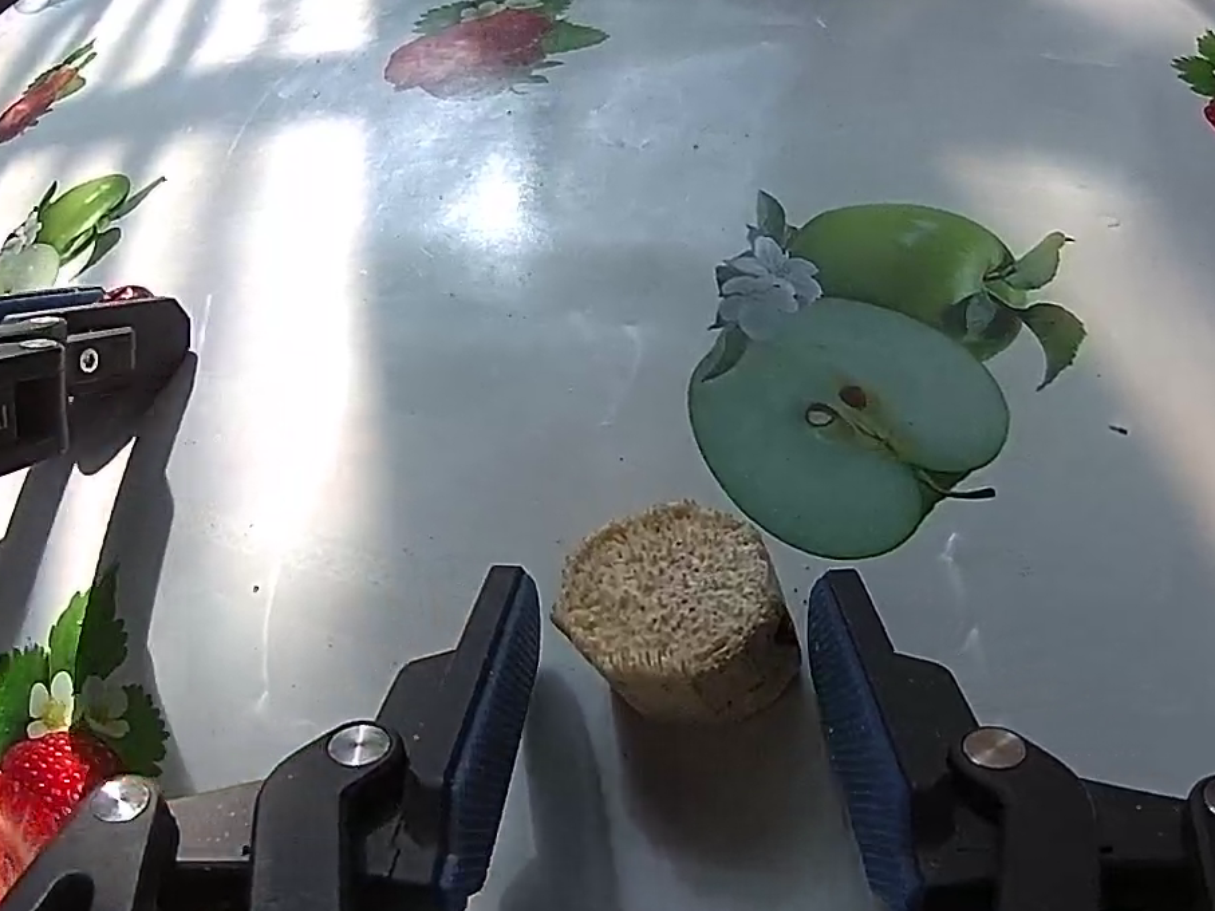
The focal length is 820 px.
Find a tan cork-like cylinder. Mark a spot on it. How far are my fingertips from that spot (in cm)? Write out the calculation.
Where the fingertips would meet: pixel (673, 602), depth ≈ 12.9 cm
Tan cork-like cylinder: pixel (681, 611), depth ≈ 10.6 cm
Ahead = object depth - fingertip depth = 10.6 - 12.9 = -2.3 cm
Right of the fingertips ≈ 0.1 cm
Down from the fingertips ≈ -0.5 cm
Total distance = √(ahead² + right² + down²) = √((-2.3)² + 0.1² + (-0.5)²) = 2.4 cm
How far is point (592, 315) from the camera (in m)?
0.170
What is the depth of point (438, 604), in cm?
13.3
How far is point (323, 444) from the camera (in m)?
0.157
